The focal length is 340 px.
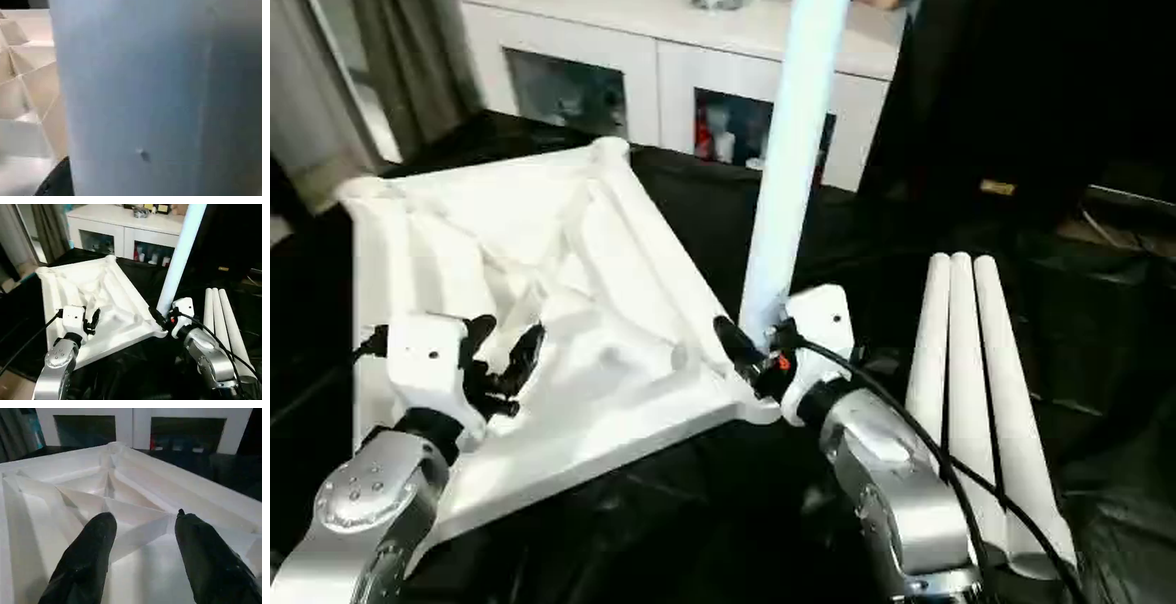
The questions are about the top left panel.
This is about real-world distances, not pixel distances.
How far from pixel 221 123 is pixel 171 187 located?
13 mm

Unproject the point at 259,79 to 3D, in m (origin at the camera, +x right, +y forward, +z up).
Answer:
(0.017, 0.046, 0.003)

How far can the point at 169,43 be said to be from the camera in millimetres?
44

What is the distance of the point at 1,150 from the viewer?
26.5cm

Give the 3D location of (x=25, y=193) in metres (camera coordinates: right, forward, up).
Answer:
(-0.071, 0.222, -0.064)

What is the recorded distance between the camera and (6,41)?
476 mm

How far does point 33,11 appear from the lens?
23.61 inches

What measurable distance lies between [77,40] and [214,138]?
0.024 m

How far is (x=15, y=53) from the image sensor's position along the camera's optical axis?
41.2 centimetres

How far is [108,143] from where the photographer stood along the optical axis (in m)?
0.053

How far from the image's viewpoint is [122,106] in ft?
0.160

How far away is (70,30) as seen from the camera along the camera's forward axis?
0.167 feet

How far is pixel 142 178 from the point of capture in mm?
52

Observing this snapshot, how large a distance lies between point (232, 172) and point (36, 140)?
231 millimetres

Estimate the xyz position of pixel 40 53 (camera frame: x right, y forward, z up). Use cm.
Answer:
(-11.2, 42.5, 5.4)

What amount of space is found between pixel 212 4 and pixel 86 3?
0.017m

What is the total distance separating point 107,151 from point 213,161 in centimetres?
1.7
